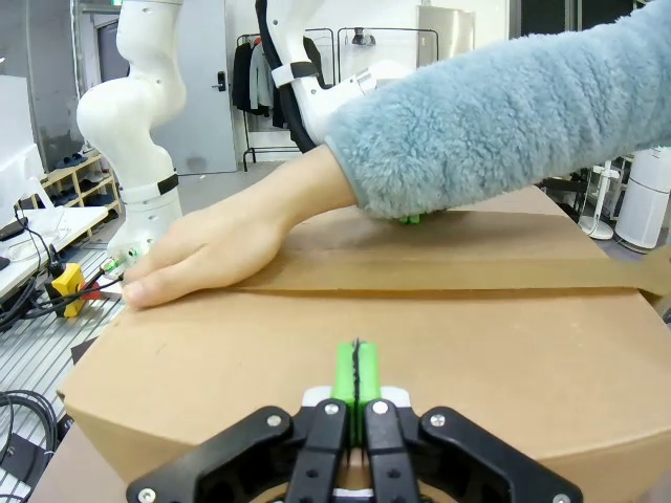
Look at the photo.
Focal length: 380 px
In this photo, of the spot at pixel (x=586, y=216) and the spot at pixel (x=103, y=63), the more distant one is the spot at pixel (x=103, y=63).
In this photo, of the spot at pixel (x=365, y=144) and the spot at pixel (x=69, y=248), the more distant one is the spot at pixel (x=69, y=248).
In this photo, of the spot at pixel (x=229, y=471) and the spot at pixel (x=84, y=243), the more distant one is the spot at pixel (x=84, y=243).
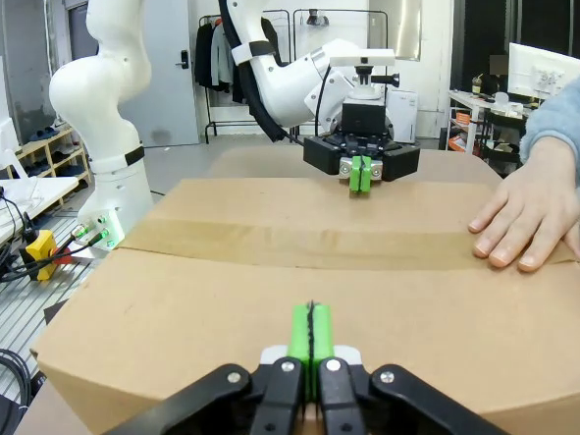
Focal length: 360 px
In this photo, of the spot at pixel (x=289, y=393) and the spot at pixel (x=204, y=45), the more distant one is the spot at pixel (x=204, y=45).
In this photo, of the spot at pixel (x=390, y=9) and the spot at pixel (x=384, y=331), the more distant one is the spot at pixel (x=390, y=9).
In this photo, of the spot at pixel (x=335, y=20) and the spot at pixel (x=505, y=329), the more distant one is the spot at pixel (x=335, y=20).
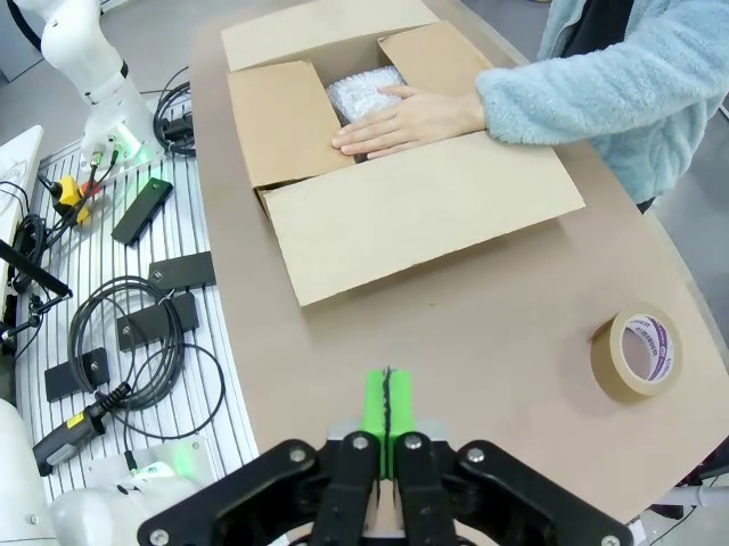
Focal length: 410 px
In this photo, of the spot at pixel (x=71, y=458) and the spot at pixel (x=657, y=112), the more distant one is the spot at pixel (x=71, y=458).
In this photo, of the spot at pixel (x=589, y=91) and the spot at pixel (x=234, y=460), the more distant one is the spot at pixel (x=234, y=460).
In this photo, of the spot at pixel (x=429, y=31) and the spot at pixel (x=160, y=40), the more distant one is the spot at pixel (x=160, y=40).
